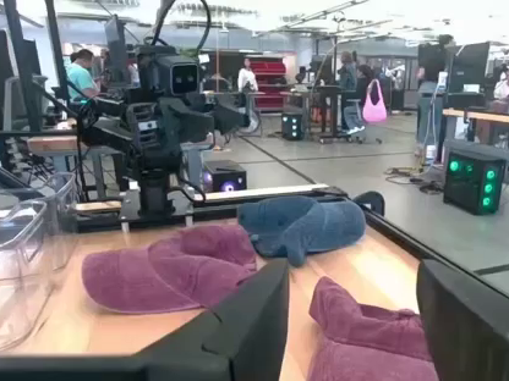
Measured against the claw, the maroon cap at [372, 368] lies right.
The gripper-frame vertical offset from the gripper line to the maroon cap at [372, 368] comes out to 154 mm down.
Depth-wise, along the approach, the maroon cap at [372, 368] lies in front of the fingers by 144 mm.
